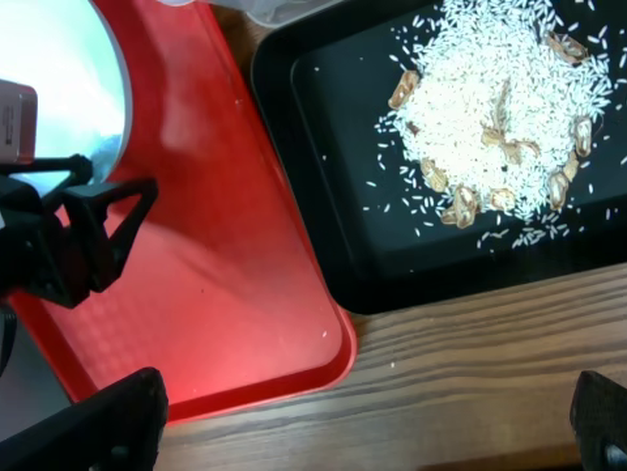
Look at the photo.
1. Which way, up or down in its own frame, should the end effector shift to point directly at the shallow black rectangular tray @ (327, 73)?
Up.
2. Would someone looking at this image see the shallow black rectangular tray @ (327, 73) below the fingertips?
No.
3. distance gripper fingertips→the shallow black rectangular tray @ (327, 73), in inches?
9.2 inches.
